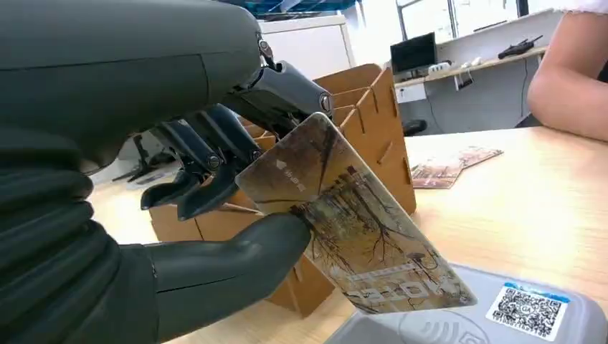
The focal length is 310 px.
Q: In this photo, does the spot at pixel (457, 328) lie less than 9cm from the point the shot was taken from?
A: No
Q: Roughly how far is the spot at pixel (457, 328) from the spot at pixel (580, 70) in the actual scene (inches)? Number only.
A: 19.4
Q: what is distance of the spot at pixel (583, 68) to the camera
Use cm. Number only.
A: 43.8
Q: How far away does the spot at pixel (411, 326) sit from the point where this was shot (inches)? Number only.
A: 5.9
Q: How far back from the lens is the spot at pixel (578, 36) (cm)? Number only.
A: 43.2
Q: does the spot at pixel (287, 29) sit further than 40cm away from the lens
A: Yes
